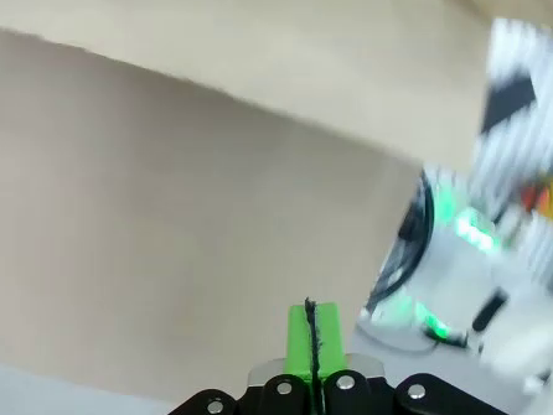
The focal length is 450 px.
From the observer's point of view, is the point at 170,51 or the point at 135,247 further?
the point at 135,247

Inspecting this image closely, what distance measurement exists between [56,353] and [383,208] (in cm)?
37.7

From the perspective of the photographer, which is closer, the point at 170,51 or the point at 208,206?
the point at 170,51

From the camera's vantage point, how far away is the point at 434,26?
0.840 ft

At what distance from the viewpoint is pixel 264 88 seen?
22.4cm

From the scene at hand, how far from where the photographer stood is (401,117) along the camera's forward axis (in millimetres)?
246

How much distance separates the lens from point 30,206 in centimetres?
36.7

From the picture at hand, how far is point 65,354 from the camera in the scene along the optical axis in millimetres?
427

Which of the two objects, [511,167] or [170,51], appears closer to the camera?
[170,51]

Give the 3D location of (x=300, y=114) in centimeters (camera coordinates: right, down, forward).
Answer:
(1.3, -4.8, 23.0)

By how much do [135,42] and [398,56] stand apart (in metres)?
0.147

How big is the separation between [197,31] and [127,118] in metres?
0.170

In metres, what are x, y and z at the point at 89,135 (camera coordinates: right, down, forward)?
(-0.159, -0.061, 0.358)

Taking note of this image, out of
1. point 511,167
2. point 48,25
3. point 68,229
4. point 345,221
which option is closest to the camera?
point 48,25

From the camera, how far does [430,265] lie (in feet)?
1.945

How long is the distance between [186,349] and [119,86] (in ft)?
0.903

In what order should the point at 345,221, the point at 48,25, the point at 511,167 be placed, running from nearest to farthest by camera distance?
the point at 48,25
the point at 345,221
the point at 511,167

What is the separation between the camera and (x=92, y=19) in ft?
0.650

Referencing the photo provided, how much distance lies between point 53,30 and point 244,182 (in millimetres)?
234

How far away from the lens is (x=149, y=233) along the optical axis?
1.312ft

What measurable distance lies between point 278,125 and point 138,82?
0.415 ft

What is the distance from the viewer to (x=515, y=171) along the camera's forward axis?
0.638 meters

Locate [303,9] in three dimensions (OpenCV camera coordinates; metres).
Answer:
(0.015, -0.108, 0.230)
